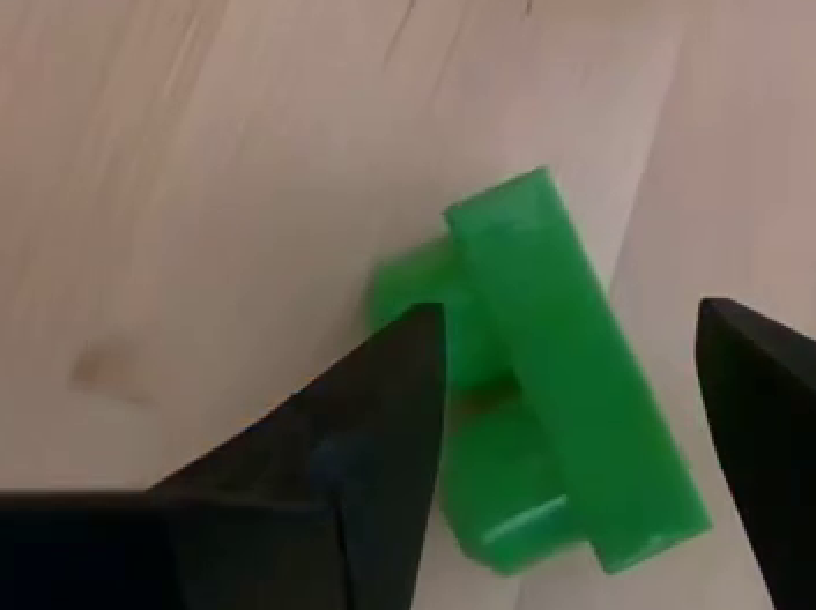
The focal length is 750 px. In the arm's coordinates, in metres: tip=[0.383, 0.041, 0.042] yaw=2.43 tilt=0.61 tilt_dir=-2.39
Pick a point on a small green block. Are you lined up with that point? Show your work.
Small green block: at (542, 391)
Where the gripper would land, going straight down: (556, 350)
Error right in the picture ≈ -0.001 m
Error up in the picture ≈ -0.006 m
Picture right, in the arm's axes = (cos(yaw), sin(yaw)) = (cos(2.43), sin(2.43)) = (-0.757, 0.653)
Picture up, in the arm's axes = (-sin(yaw), cos(yaw)) = (-0.653, -0.757)
Move = error right * picture right + error up * picture up = -0.001 * (-0.757, 0.653) + (-0.006) * (-0.653, -0.757) = (0.005, 0.004) m
Goal = tip + move = (0.383, 0.041) + (0.005, 0.004) = (0.388, 0.045) m
Distance to move = sqrt(0.005^2 + 0.004^2) = 0.006 m
Lined up (within 0.02 m)? 0.006 < 0.02, so yes
